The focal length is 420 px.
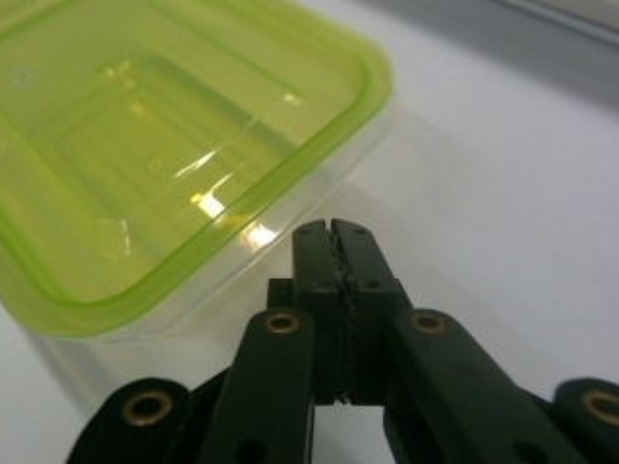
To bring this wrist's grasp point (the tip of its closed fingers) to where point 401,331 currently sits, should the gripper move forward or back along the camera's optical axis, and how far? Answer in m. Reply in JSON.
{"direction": "back", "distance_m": 0.044}

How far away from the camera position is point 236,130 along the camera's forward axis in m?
0.171

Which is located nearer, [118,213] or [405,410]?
[405,410]

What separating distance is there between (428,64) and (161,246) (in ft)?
0.455

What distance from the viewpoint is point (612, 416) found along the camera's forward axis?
5.4 cm

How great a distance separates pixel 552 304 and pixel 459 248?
0.104ft

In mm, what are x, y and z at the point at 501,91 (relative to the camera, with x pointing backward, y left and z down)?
(-178, -80, -59)

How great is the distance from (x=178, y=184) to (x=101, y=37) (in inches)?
4.34

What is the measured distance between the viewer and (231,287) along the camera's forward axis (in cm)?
12.8

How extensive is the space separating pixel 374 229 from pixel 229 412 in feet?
0.340

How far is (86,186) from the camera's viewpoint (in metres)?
0.160

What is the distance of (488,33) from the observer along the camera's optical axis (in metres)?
0.197

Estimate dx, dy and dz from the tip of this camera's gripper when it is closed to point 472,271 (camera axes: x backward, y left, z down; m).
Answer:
(-0.026, -0.048, 0.006)

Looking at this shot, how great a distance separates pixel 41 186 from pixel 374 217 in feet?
0.426

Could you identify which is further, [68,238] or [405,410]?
[68,238]

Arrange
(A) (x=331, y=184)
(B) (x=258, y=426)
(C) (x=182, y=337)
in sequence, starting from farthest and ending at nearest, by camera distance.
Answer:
(A) (x=331, y=184) → (C) (x=182, y=337) → (B) (x=258, y=426)

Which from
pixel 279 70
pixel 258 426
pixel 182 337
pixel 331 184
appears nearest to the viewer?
pixel 258 426

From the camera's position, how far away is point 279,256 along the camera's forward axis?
0.131 metres

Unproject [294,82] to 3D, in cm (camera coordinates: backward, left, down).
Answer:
(-18.2, 0.6, -6.5)

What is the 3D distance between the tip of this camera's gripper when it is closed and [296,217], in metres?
0.032

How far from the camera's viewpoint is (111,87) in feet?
0.621

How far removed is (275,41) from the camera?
0.651 ft

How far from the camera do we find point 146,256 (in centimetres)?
13.6

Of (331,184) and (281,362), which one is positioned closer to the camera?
(281,362)

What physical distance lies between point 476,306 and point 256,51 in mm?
147

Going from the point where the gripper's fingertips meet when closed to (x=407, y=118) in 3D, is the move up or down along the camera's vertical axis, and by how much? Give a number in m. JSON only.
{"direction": "up", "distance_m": 0.053}

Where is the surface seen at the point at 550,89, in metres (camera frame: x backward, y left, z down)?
(-0.177, -0.100, -0.059)
